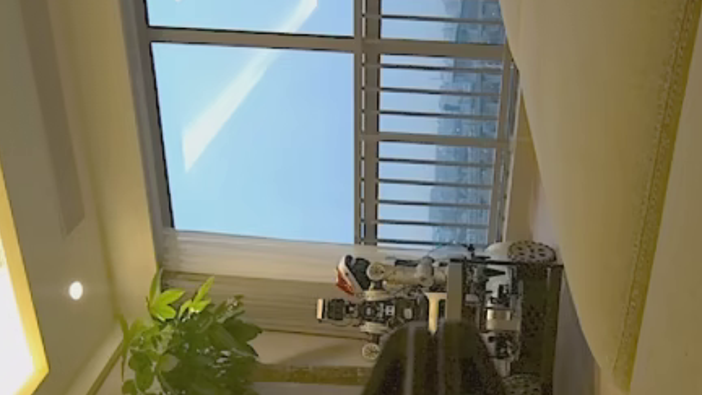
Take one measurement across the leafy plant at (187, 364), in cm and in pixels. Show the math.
Actual span ~ 65.4 cm
Edge pixels: (120, 366), (255, 362)
Span in pixels = sqrt((255 - 120)**2 + (366 - 362)**2) = 135 px
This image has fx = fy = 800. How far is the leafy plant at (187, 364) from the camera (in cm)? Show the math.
Depth = focal length * actual span / span in pixels = 800 * 65.4 / 135 = 387.6 cm
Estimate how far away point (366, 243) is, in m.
4.852
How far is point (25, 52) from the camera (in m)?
3.697
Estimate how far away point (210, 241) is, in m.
4.827
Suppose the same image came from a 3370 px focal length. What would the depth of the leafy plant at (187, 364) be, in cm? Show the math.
Depth = focal length * actual span / span in pixels = 3370 * 65.4 / 135 = 1632.6 cm
